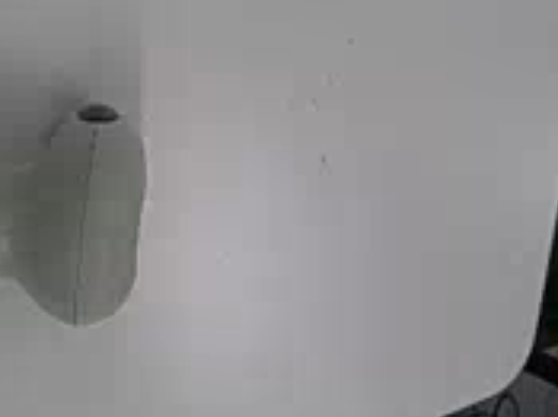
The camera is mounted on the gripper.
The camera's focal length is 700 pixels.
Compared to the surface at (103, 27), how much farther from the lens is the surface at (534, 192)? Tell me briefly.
My estimate is 215 mm.
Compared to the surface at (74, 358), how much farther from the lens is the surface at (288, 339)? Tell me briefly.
My estimate is 79 mm.
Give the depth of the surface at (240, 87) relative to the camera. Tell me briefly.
302 mm or so.
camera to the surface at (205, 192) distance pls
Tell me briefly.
305 mm, roughly.
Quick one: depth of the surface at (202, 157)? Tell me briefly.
About 299 mm.
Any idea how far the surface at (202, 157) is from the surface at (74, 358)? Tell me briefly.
Roughly 101 mm in a straight line.
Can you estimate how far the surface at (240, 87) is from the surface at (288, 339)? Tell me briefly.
Looks like 136 mm.
